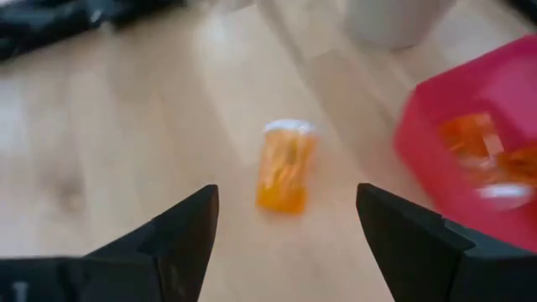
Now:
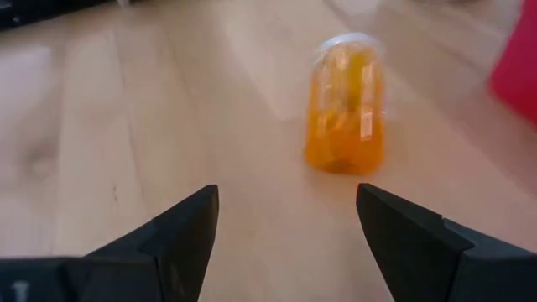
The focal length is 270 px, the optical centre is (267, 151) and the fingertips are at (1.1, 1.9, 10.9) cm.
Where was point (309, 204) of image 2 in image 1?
[260, 236]
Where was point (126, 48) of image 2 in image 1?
[118, 85]
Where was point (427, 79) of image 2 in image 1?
[351, 130]
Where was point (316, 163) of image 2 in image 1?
[265, 203]
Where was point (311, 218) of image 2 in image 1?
[261, 247]
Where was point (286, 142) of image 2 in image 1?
[246, 185]
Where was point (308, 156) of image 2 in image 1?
[260, 198]
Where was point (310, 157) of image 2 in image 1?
[261, 199]
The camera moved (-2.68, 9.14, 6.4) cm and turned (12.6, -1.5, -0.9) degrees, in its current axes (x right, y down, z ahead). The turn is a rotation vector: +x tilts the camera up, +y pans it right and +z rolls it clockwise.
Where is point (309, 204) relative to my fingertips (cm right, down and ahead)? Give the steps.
In image 1: (260, 236)
Lens distortion: small
Without the rotation = (260, 236) rotated by (-12.6, 1.5, 0.9) degrees = (265, 307)
Disparity in y = 307 - 204 = 103 px
Pixels from centre = 307 - 151 = 156 px
Depth = (focal length * move down - pixels from centre * move ahead) / disparity = (270 * 9.14 - 156 * 6.4) / 103 = (2467.8 - 998.4) / 103 = 1469.4 / 103 = 14.3 cm
Right of the camera = (x - centre x) * depth / focal length = (309 - 267) * 14.3 / 270 = 2.2 cm
Down from the camera = (y - centre y) * depth / focal length = (204 - 151) * 14.3 / 270 = 2.8 cm
Offset = (right, down, depth) - fingertips = (2.2, 2.8, 14.3) - (1.1, 1.9, 10.9) = (1.1, 0.9, 3.4) cm
Between the fingers? no
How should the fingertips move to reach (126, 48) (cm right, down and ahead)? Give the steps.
In image 1: (118, 85)
Lens distortion: small
Without the rotation = (118, 85) rotated by (-12.6, 1.5, 0.9) degrees = (132, 144)
Disparity in y = 144 - 48 = 96 px
Pixels from centre = 144 - 151 = -7 px
Depth = (focal length * move down - pixels from centre * move ahead) / disparity = (270 * 9.14 - (-7) * 6.4) / 96 = (2467.8 - (-44.8)) / 96 = 2512.6 / 96 = 26.2 cm
Right of the camera: about -13.9 cm
Down from the camera: about -10.1 cm
Offset = (right, down, depth) - fingertips = (-13.9, -10.1, 26.2) - (1.1, 1.9, 10.9) = (-15.0, -12.0, 15.3) cm
Between the fingers? no
